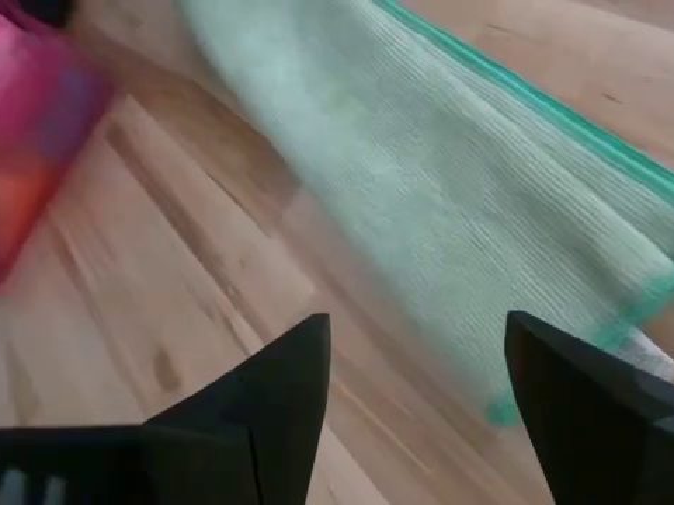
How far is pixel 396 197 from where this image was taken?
0.214 m

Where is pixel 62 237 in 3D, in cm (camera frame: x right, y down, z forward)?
(-23.4, -1.3, 41.3)

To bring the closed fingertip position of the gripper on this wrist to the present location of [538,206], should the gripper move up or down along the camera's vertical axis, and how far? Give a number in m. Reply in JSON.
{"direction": "up", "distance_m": 0.037}

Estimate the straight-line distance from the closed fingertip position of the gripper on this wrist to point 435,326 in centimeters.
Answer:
9.1

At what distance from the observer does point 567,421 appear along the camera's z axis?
0.241 ft

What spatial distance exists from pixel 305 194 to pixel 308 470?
19.0 centimetres

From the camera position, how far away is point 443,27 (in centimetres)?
23.1

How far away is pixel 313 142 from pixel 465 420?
158mm

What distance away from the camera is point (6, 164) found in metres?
0.403

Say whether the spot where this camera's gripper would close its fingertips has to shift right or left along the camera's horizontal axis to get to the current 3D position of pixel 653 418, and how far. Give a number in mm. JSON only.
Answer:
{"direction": "right", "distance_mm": 20}

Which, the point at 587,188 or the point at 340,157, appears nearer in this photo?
the point at 587,188

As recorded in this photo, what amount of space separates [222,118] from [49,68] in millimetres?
170

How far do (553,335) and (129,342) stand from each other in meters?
0.303

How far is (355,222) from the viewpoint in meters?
0.226

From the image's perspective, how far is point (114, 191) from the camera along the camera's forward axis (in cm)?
38.3

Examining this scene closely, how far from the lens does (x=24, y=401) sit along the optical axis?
1.267 feet

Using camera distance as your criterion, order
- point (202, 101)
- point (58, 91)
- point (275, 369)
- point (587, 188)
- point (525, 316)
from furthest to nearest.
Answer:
point (58, 91), point (202, 101), point (587, 188), point (525, 316), point (275, 369)

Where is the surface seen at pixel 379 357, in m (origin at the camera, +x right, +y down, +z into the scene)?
(0.020, 0.049, 0.210)

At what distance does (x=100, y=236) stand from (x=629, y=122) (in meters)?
0.369

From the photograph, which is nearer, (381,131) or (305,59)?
(381,131)

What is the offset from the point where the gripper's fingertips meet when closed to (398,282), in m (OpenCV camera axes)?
(0.007, -0.005, 0.101)

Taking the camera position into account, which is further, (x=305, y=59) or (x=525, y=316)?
(x=305, y=59)

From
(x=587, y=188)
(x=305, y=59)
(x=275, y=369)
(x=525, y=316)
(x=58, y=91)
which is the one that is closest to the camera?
(x=275, y=369)

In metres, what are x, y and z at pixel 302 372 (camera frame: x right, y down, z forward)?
(-0.006, 0.021, 0.080)

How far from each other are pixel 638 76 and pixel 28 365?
1.525 ft

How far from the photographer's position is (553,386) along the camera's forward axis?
0.255ft

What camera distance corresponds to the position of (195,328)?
0.288 meters
